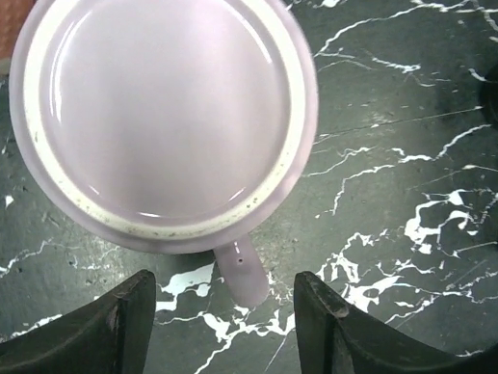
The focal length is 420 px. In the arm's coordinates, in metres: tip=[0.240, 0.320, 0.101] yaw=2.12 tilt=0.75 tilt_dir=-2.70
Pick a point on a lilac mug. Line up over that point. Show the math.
Lilac mug: at (163, 86)
Going straight down, the gripper lands at: (220, 271)
Error right in the image: about -0.019 m
Error up in the image: about 0.065 m
Image right, in the arm's axes = (cos(yaw), sin(yaw)) = (cos(2.12), sin(2.12)) = (-0.522, 0.853)
Image up, in the arm's axes = (-sin(yaw), cos(yaw)) = (-0.853, -0.522)
Move = error right * image right + error up * image up = -0.019 * (-0.522, 0.853) + 0.065 * (-0.853, -0.522) = (-0.046, -0.050) m
New position = tip + move = (0.240, 0.320) + (-0.046, -0.050) = (0.194, 0.270) m
Length of the move = sqrt((-0.046)^2 + (-0.050)^2) = 0.068 m
Lined up before moving (within 0.02 m)? 0.068 >= 0.02, so no
